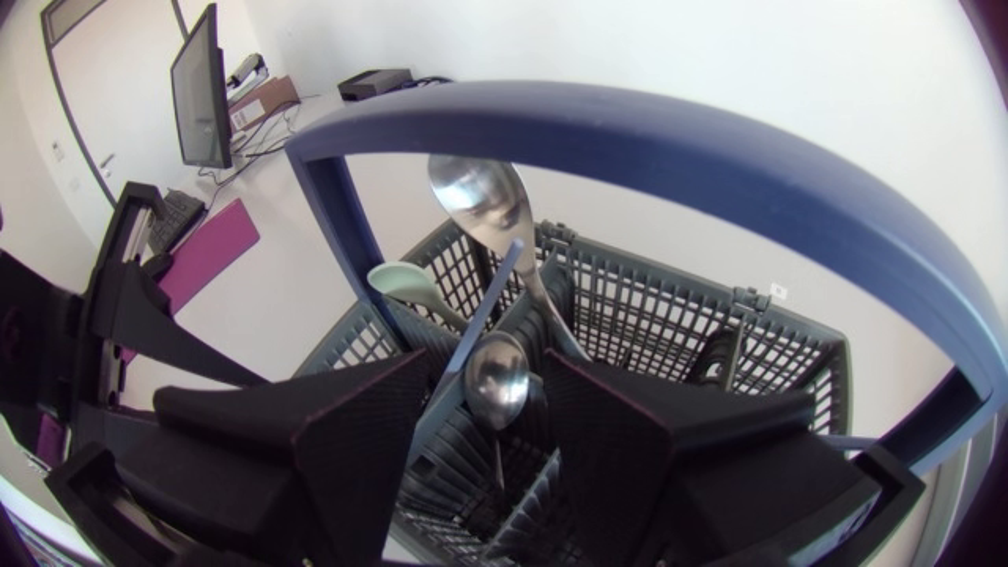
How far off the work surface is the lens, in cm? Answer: It's 23.7 centimetres up.
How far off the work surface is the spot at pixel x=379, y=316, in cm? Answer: It's 11.1 centimetres up.
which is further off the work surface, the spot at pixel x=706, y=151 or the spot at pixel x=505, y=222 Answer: The spot at pixel x=706, y=151 is higher.
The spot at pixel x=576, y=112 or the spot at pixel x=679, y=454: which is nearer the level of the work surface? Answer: The spot at pixel x=679, y=454 is lower.
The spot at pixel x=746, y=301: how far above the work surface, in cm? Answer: It's 11.5 centimetres up.
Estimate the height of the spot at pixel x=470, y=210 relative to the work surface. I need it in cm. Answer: It's 14.2 centimetres up.
